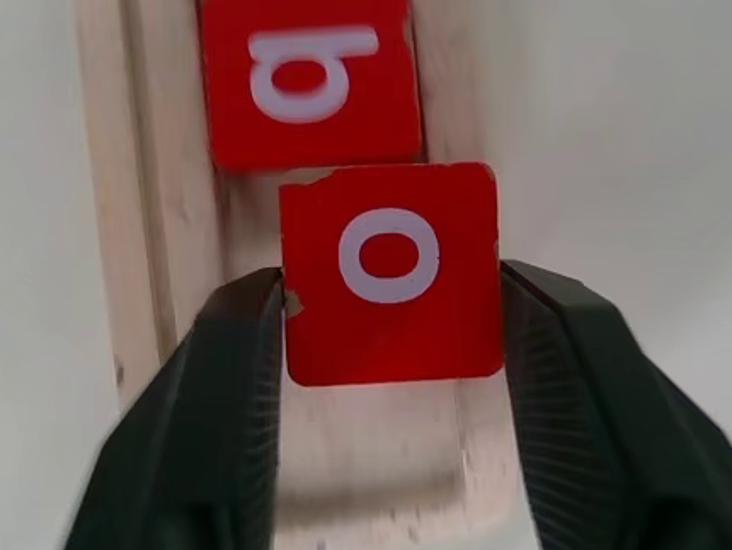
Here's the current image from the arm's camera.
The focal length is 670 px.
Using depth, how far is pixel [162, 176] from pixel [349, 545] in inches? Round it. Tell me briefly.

Best guess: 3 in.

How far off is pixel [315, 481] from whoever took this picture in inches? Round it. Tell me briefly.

About 4 in.

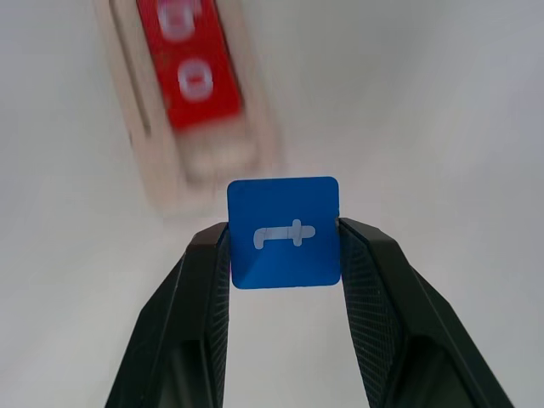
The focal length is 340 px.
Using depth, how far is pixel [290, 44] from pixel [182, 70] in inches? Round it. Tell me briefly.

Best guess: 2 in.

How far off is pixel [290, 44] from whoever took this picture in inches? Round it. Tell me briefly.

About 6 in.

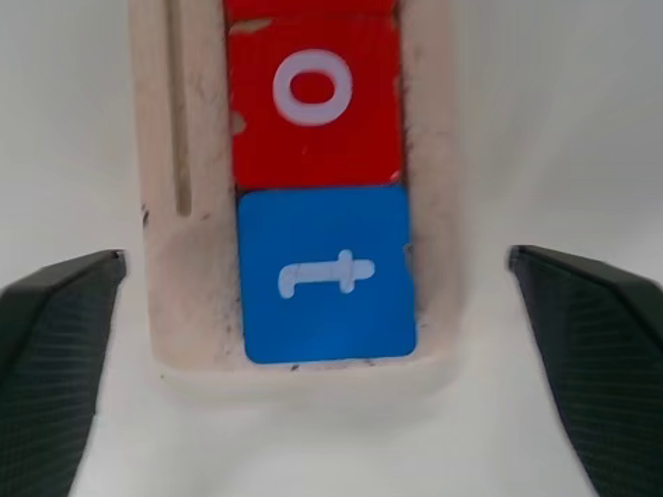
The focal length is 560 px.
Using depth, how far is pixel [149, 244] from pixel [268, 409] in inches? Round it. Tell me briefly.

Best guess: 2 in.

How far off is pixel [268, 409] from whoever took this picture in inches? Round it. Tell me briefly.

About 5 in.

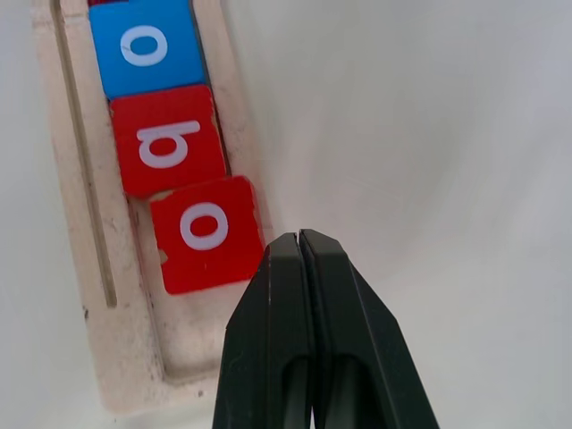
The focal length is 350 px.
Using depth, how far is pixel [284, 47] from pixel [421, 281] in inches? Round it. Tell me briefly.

Best guess: 4 in.

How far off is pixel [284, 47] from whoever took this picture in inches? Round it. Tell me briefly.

About 5 in.

